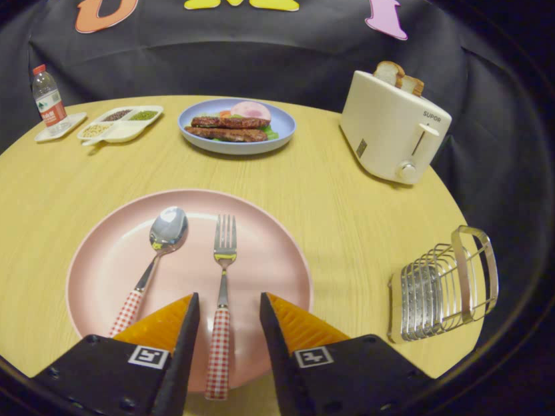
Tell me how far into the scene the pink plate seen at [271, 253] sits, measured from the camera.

19.3 cm

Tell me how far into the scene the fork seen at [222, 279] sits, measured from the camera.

16.8 cm

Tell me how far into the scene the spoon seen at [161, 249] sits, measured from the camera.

16.9 cm

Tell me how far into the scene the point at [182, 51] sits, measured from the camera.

41.0 cm

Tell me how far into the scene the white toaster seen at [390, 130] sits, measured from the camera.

26.2 cm

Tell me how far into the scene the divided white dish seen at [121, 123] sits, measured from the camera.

29.5 cm

